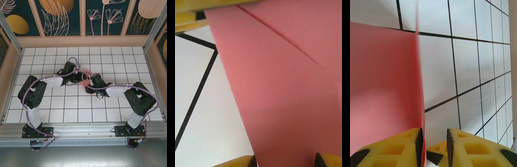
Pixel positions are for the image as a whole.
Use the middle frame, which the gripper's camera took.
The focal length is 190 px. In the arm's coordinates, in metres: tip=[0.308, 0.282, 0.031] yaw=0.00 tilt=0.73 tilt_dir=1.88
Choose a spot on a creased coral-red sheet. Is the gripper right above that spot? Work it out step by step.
Creased coral-red sheet: at (321, 71)
Going straight down, the gripper lands at: (291, 161)
Offset right in the picture ~ 0.019 m
Offset up in the picture ~ 0.048 m
Picture right, in the arm's axes = (cos(yaw), sin(yaw)) = (cos(0.00), sin(0.00)) = (1.000, 0.000)
Picture up, in the arm's axes = (-sin(yaw), cos(yaw)) = (0.000, 1.000)
Move = offset right * picture right + offset up * picture up = 0.019 * (1.000, 0.000) + 0.048 * (0.000, 1.000) = (0.019, 0.048) m
New position = tip + move = (0.308, 0.282) + (0.019, 0.048) = (0.327, 0.330) m
Distance to move = sqrt(0.019**2 + 0.048**2) = 0.052 m
Lined up (within 0.02 m)? 0.052 >= 0.02, so no
